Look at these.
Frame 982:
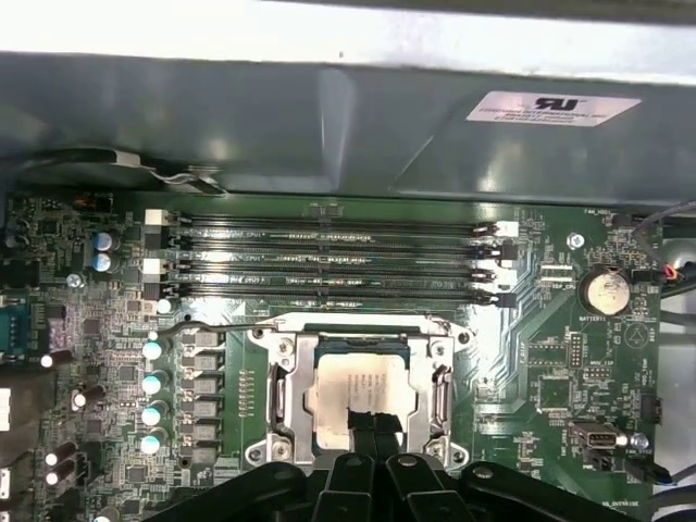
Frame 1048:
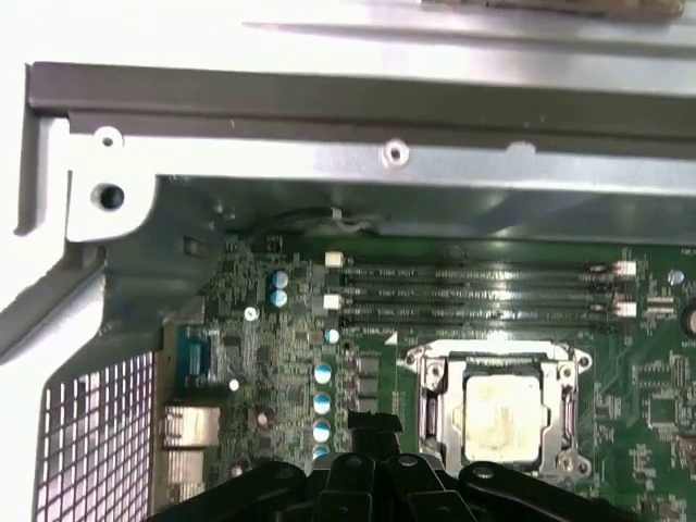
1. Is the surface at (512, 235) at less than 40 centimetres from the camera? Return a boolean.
true
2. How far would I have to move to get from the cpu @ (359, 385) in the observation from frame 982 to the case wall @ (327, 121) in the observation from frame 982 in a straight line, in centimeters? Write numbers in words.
twelve centimetres
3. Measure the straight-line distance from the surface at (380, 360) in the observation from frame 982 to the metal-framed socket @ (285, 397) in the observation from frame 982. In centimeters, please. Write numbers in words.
five centimetres
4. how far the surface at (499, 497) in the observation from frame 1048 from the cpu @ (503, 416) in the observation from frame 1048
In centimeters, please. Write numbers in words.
thirteen centimetres
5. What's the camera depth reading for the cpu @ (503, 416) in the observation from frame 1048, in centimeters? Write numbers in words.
twenty-two centimetres
